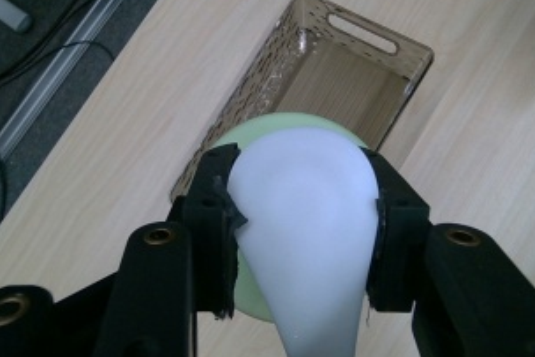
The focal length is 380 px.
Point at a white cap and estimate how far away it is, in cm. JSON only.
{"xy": [303, 210], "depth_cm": 8.2}
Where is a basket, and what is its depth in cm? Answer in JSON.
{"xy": [340, 69], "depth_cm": 45.6}
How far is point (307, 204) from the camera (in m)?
0.08
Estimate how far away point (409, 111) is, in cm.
43.6
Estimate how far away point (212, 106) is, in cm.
47.6
